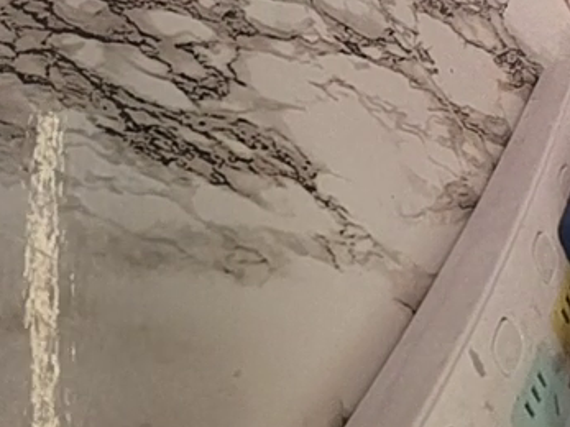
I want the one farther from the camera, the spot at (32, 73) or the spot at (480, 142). spot at (480, 142)
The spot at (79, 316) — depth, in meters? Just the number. 0.118
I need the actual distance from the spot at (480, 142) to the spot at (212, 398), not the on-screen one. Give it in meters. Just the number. 0.158
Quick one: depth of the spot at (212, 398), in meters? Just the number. 0.132
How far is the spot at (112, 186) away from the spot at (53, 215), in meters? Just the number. 0.017
